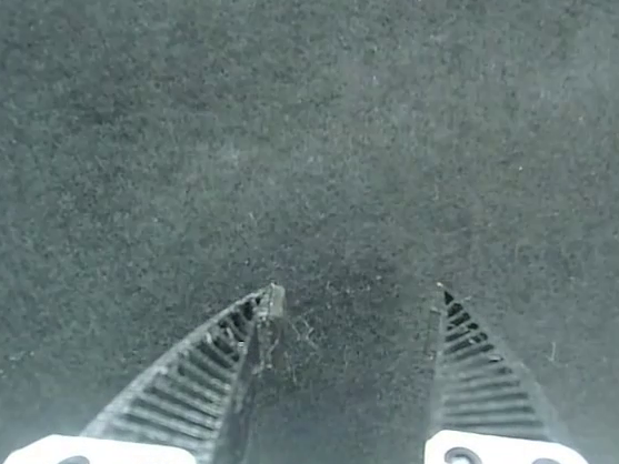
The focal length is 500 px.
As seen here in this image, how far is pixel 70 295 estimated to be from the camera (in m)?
0.168

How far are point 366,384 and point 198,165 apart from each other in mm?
92

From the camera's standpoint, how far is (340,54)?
0.180m

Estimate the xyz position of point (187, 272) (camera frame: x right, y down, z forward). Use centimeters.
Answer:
(-4.1, 1.4, 16.9)

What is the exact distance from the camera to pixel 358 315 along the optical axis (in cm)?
16.6

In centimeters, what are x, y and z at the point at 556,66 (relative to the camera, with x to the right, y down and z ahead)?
(8.6, -5.8, 17.7)

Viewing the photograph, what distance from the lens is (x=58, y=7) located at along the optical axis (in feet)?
0.608

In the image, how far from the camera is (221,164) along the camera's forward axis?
0.174 meters

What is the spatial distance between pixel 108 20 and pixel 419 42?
11.4 cm

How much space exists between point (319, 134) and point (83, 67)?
90 mm

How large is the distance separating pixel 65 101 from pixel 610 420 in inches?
8.28

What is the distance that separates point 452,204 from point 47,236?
13.9 centimetres

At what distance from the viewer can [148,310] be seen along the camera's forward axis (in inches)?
6.53

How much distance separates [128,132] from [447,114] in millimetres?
113

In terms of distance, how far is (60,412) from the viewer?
159 millimetres

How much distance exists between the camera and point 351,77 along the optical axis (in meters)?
0.180

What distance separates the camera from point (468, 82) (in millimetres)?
178

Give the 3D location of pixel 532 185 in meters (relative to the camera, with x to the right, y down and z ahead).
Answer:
(0.075, -0.016, 0.170)
